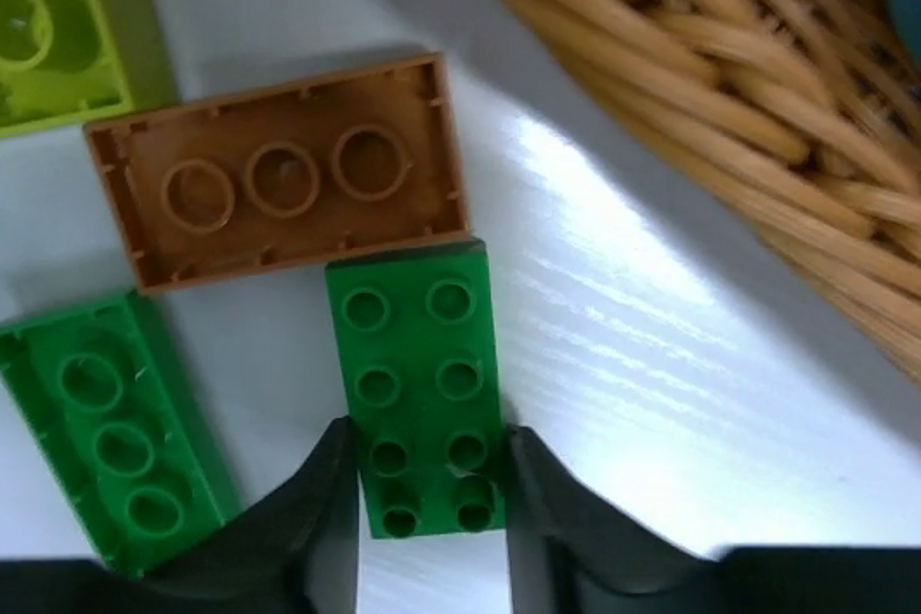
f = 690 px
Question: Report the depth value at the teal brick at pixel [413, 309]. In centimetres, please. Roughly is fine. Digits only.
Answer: 13

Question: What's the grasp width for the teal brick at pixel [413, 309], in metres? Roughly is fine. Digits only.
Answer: 0.03

